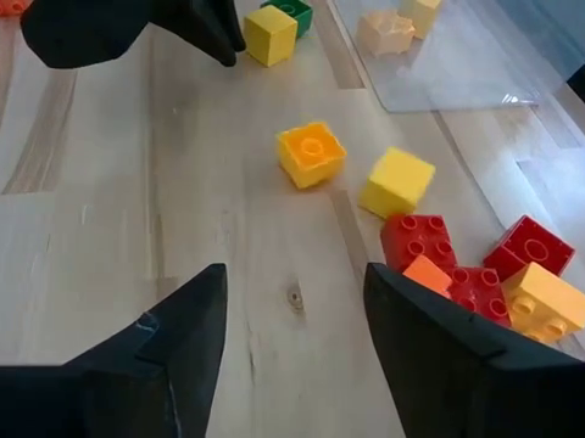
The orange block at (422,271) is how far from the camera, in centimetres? 19.1 centimetres from the camera.
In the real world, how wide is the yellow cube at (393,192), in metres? About 0.029 metres across.
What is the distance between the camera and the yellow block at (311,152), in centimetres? That's 24.2 centimetres.
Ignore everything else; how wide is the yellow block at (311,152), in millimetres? It's about 38 millimetres across.
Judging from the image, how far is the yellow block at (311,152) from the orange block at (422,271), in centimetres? Roughly 9.6 centimetres.
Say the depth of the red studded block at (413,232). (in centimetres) 21.6 centimetres or so.
